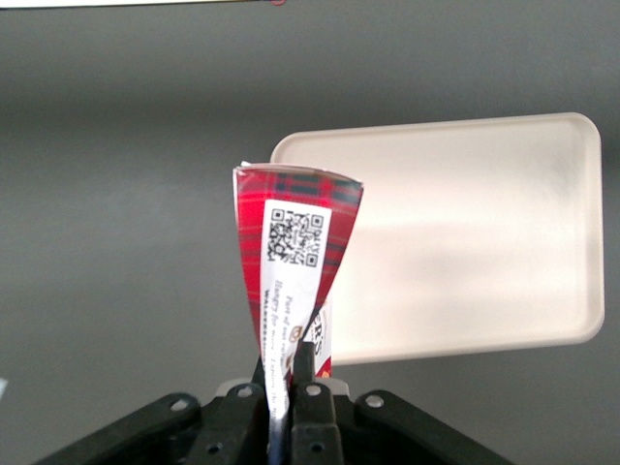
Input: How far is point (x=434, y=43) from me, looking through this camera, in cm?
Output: 42.1 cm
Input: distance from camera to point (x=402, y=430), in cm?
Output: 9.5 cm
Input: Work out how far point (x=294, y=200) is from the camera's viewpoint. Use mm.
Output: 111 mm
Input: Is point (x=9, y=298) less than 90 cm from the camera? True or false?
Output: True
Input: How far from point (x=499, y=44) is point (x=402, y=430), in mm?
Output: 463 mm
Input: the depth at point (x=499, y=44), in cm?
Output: 42.2 cm
